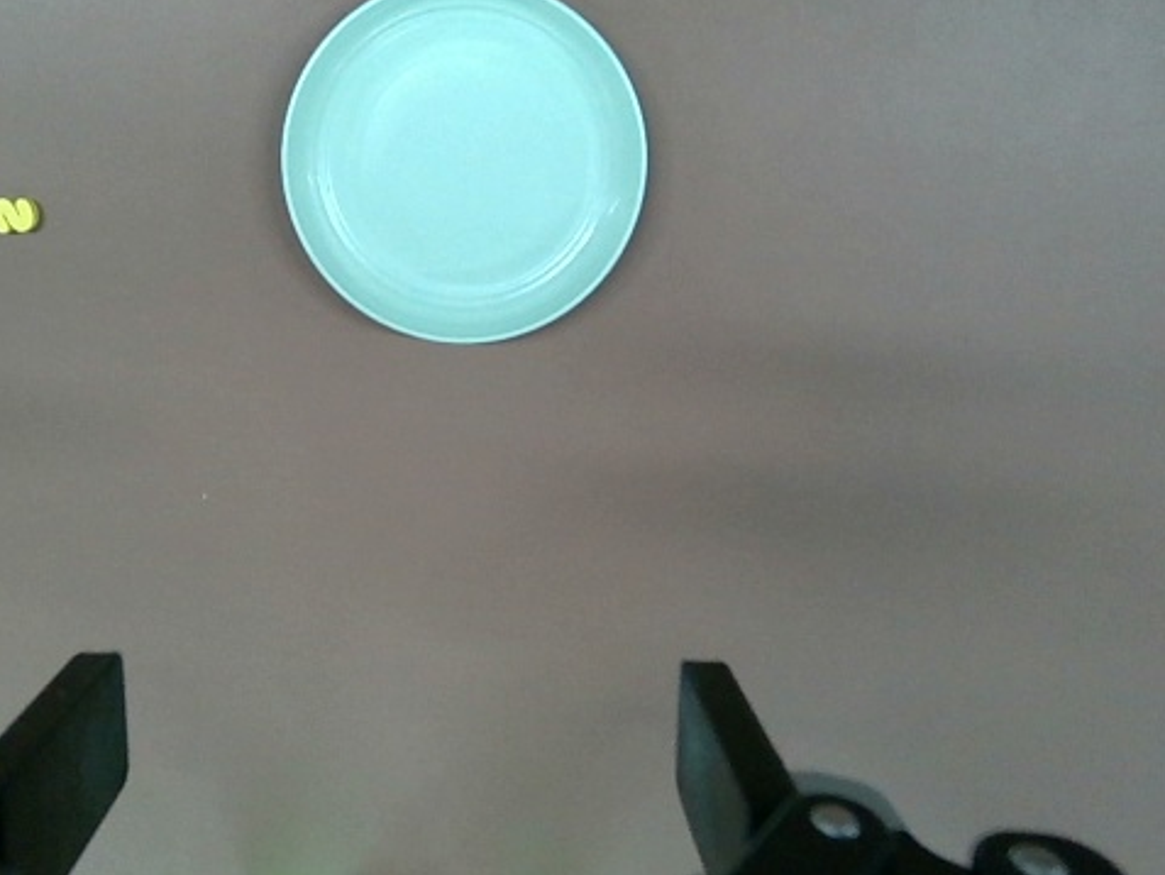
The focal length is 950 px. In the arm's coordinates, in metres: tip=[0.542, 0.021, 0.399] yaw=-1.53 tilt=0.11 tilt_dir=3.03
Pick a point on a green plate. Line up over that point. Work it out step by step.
Green plate: pixel (467, 160)
Going straight down, the gripper lands at: (457, 288)
Gap right in the image ≈ 0.007 m
Gap up in the image ≈ 0.073 m
Image right, in the arm's axes = (cos(yaw), sin(yaw)) = (cos(-1.53), sin(-1.53)) = (0.041, -0.999)
Image up, in the arm's axes = (-sin(yaw), cos(yaw)) = (0.999, 0.041)
Move = gap right × image right + gap up × image up = 0.007 × (0.041, -0.999) + 0.073 × (0.999, 0.041) = (0.073, -0.004) m
Goal = tip + move = (0.542, 0.021) + (0.073, -0.004) = (0.615, 0.017) m
Length of the move = √(0.073² + (-0.004)²) = 0.073 m
Lined up already (within 0.02 m)? 0.073 ≥ 0.02, so no
